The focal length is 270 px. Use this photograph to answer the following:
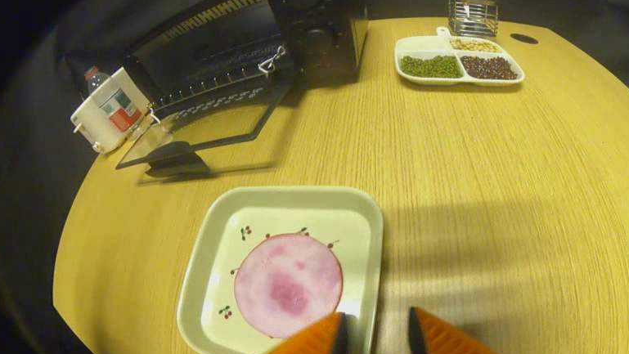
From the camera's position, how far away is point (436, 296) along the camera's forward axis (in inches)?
4.99

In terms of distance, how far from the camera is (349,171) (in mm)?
211

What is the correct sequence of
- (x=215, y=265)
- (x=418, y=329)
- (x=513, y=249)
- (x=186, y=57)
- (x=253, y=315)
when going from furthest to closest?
(x=186, y=57)
(x=215, y=265)
(x=253, y=315)
(x=513, y=249)
(x=418, y=329)

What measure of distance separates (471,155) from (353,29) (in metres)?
0.198

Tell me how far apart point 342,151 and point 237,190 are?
9.7 cm

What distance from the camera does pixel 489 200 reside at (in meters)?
0.152

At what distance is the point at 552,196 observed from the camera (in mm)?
132

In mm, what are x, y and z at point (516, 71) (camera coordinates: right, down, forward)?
(217, -150, 212)

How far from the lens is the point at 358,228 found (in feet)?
0.571

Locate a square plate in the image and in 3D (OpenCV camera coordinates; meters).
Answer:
[208, 249], at (-0.090, 0.064, 0.198)

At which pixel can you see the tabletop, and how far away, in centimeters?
(544,192), 13.7 centimeters

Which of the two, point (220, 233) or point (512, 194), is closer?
point (512, 194)

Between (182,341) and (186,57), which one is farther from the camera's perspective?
(186,57)

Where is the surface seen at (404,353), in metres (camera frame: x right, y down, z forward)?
(0.045, 0.114, 0.111)

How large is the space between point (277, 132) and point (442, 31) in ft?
1.014

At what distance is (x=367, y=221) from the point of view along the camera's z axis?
0.572 feet

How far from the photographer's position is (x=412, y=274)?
5.56 inches

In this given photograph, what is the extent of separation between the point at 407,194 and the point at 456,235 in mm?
49

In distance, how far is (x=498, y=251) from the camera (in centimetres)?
12.8
